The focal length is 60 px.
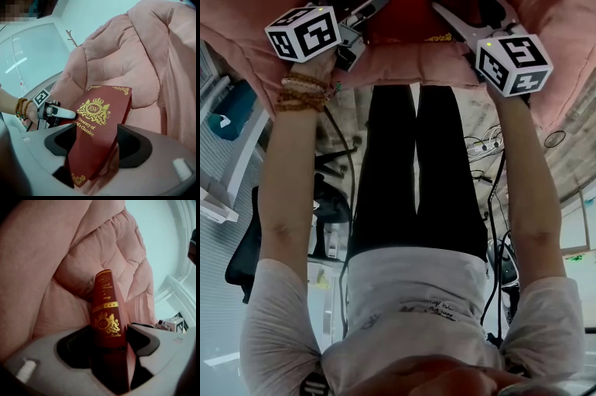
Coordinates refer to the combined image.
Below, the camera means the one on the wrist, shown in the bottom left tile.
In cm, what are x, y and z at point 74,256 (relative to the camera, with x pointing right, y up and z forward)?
(-5.5, 9.2, 11.2)

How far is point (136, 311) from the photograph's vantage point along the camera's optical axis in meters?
0.27

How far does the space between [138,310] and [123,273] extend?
0.723 ft

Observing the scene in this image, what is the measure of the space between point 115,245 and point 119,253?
0.147ft

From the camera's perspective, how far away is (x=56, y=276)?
4.39 inches

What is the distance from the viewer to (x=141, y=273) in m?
0.31

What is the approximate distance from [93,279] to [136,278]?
0.32m

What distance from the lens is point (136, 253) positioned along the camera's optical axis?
0.775 feet

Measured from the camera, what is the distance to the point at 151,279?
0.975ft

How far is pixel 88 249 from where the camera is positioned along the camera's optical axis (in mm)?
129

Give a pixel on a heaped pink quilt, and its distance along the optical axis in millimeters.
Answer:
(109,249), 177 millimeters

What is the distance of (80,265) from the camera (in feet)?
0.41

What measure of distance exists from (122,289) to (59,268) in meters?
0.28

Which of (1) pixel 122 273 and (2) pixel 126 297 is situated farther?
(2) pixel 126 297

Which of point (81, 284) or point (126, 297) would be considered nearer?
point (81, 284)

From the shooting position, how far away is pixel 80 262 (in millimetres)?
124

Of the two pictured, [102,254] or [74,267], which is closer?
[74,267]

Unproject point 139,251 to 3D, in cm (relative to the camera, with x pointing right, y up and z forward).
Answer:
(23.9, 28.6, 23.0)
